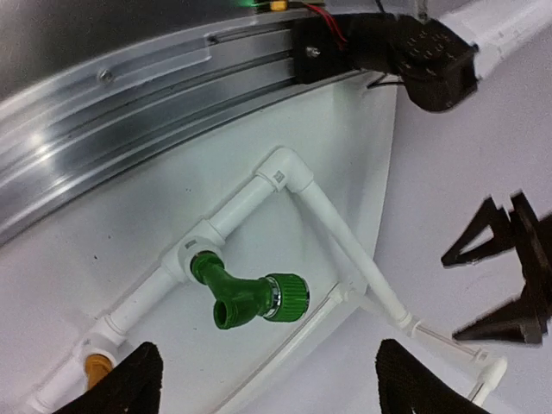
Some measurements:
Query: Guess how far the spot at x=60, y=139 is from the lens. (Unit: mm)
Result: approx. 168 mm
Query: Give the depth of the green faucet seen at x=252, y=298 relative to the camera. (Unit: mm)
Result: approx. 190 mm
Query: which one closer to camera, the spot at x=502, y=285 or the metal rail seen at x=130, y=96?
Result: the metal rail seen at x=130, y=96
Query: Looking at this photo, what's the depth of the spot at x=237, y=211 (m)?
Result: approx. 0.296 m
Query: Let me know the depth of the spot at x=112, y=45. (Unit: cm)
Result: approx. 16.3 cm
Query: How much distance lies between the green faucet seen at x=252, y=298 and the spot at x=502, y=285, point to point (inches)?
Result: approx. 22.6 in
